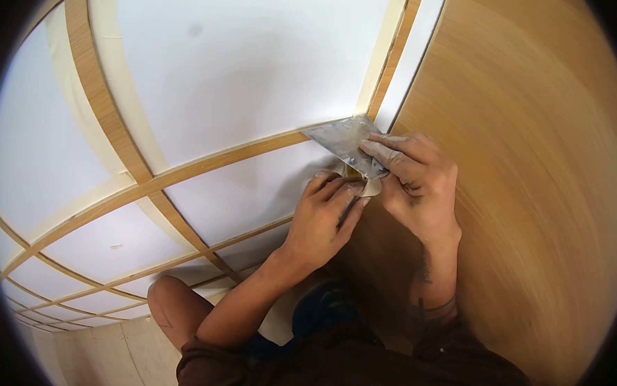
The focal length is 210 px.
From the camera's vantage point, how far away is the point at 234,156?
0.764 ft

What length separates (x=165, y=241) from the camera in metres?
0.320

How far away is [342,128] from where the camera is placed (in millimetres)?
260

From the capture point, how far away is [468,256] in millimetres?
258

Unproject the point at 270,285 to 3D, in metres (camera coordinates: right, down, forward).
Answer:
(-0.055, 0.131, 0.282)

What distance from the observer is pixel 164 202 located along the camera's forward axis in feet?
0.748

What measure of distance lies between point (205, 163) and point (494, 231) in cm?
38.6

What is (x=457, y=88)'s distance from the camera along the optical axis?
0.198 metres

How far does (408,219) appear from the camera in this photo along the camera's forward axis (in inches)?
8.36

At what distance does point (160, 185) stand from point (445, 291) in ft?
1.309

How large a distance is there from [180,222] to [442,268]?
372mm

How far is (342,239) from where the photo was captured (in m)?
0.285

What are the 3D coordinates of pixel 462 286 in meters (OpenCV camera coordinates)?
(0.266, 0.166, 0.276)

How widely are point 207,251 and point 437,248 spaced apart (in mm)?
407

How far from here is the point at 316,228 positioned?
10.47 inches

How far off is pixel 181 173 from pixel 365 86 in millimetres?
247

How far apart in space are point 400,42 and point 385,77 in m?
0.055

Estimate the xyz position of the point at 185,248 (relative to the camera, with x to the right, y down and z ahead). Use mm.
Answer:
(-238, 107, 355)
